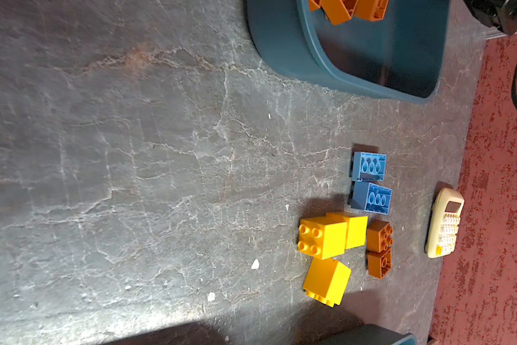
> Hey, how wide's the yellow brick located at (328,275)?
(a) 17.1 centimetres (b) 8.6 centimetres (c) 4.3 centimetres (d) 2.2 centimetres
(c)
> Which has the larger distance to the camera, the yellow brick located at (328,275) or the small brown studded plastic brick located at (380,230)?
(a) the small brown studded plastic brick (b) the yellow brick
(a)
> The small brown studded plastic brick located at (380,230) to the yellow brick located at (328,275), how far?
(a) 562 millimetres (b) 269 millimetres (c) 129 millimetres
(c)
